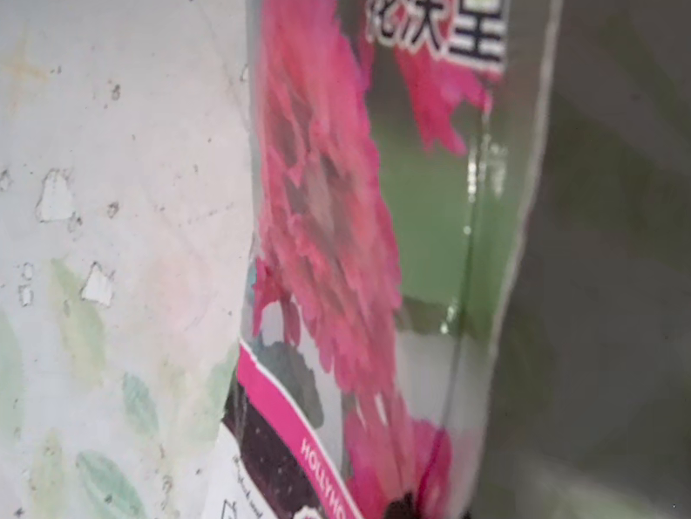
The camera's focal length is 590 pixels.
Point (595,297) appears at a camera distance of 4.5 in.
Between point (341,452) and point (229,495), the distance is 2.5 in.
From the lens, point (229,495) is about 6.6 in away.
Point (199,357) sits 7.2 in from the camera.
